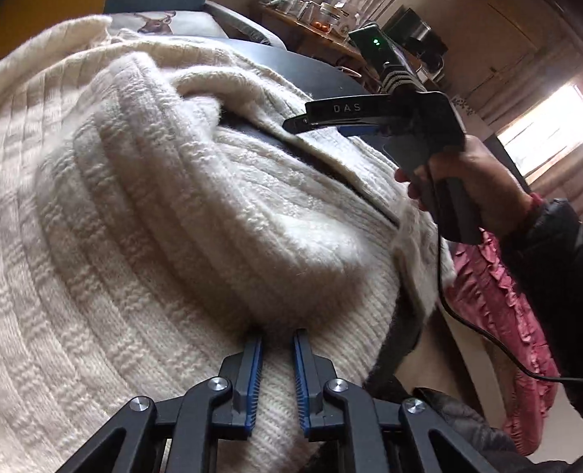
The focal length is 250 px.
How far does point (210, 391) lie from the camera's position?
6.8 cm

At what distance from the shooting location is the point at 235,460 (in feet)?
0.232

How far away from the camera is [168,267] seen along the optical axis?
11.0cm

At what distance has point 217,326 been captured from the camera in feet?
0.362

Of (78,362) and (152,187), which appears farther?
(152,187)

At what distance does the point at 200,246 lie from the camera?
11.0 cm

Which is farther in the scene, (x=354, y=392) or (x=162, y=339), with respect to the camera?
(x=162, y=339)

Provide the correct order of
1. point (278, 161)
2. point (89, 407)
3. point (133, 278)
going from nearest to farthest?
point (89, 407) → point (133, 278) → point (278, 161)

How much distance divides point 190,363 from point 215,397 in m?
0.036

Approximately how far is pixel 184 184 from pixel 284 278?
0.062m

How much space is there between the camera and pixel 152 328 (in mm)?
95

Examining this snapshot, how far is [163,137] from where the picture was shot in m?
0.104

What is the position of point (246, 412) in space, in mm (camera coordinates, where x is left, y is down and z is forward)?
(14, 54, 64)

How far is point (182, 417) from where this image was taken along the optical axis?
53 mm

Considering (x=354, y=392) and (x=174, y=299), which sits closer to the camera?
(x=354, y=392)

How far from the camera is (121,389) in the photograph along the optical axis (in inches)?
2.93

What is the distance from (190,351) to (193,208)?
6.4 centimetres

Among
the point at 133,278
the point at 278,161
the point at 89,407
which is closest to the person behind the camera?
the point at 89,407

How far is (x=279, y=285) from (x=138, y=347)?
2.79 inches

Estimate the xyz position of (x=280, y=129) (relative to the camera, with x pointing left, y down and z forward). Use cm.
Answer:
(0.9, -9.7, 21.5)

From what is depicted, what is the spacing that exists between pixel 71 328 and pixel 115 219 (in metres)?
0.057

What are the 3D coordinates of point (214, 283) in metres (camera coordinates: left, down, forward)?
(0.036, 0.021, 0.113)

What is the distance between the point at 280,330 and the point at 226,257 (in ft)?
0.150
